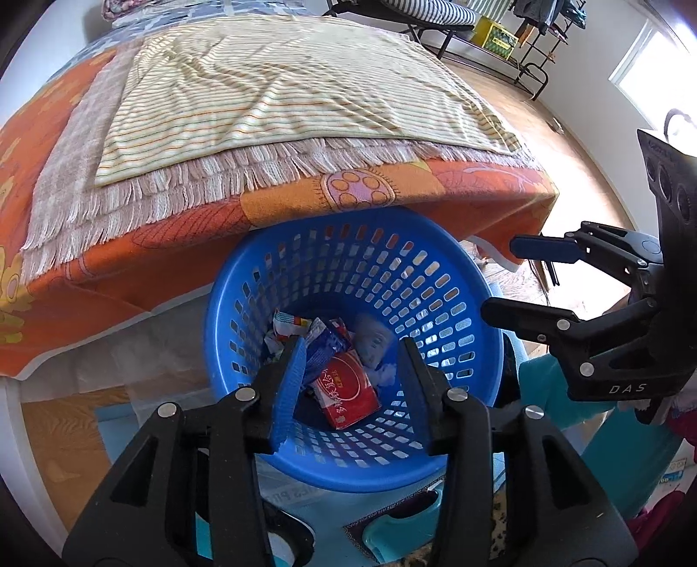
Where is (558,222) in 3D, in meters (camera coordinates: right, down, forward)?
(0.853, -0.214, 0.836)

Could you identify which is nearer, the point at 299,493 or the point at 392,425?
the point at 392,425

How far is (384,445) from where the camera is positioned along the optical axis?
0.226 m

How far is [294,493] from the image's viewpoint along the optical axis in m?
0.310

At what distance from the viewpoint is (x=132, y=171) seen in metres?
0.134

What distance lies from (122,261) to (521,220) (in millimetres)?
514

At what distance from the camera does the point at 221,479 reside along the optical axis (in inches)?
1.68

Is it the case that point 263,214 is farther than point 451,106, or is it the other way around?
point 451,106

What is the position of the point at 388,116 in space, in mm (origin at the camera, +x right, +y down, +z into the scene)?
(37, -149, 220)

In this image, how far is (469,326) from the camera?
0.251 metres

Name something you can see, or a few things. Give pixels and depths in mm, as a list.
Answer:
- blue basket [461, 279]: 254 mm

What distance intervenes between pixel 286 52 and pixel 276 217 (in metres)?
0.264

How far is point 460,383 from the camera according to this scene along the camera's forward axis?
23.4cm

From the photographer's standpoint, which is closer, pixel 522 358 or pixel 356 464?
pixel 356 464

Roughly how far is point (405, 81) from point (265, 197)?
27.2cm

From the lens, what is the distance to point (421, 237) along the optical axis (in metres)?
0.265

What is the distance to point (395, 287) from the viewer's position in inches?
13.53

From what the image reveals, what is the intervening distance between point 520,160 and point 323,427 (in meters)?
0.467
